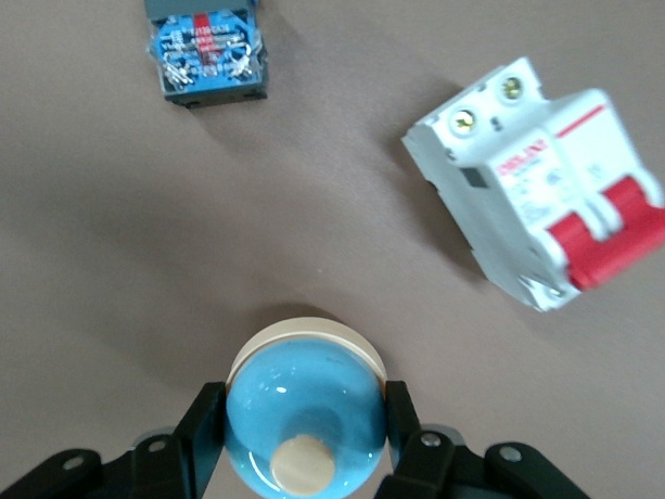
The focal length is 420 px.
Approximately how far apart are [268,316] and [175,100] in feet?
0.298

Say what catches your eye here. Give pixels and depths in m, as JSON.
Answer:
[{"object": "white circuit breaker", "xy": [542, 225], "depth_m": 0.112}, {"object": "blue bell", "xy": [304, 416], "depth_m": 0.129}]

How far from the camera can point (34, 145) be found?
16.0 centimetres

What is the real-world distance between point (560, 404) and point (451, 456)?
0.117m

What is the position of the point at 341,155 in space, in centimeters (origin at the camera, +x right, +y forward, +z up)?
(0.4, 16.9, 3.8)

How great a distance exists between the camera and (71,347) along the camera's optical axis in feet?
0.571

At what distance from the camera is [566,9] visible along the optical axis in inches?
6.51

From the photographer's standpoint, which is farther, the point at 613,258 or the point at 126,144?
the point at 126,144

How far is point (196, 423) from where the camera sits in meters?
0.126

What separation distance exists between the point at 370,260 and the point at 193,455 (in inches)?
3.81

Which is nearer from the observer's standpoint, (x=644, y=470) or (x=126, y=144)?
(x=126, y=144)

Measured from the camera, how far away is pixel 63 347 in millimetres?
174

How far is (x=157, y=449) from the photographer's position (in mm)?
111

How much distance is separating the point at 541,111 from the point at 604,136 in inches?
0.74

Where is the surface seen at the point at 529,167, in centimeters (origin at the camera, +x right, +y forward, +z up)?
(5.2, 11.0, 2.2)

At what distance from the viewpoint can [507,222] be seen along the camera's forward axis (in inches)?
4.79

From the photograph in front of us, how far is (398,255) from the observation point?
17.7 centimetres

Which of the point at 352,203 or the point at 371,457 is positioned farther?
the point at 352,203
